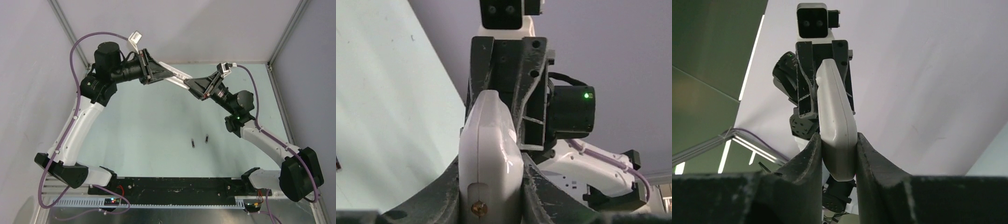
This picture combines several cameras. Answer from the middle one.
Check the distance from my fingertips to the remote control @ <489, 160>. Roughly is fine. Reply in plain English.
5 cm from the fingertips.

